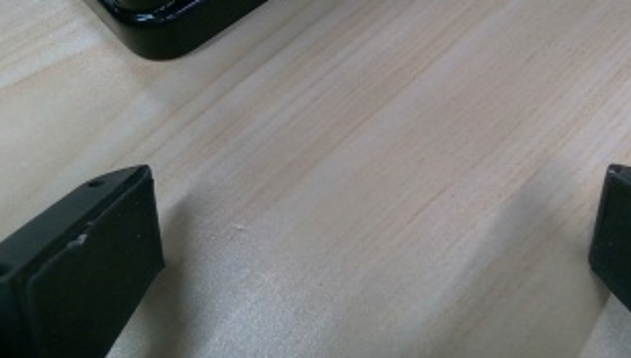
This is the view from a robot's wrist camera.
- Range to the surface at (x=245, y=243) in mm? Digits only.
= 99
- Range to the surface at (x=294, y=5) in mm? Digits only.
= 126
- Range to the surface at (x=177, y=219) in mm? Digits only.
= 102
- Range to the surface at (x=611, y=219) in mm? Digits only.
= 79
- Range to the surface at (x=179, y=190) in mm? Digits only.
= 105
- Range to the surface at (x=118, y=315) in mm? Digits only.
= 74
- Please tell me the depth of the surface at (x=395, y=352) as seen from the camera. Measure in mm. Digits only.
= 90
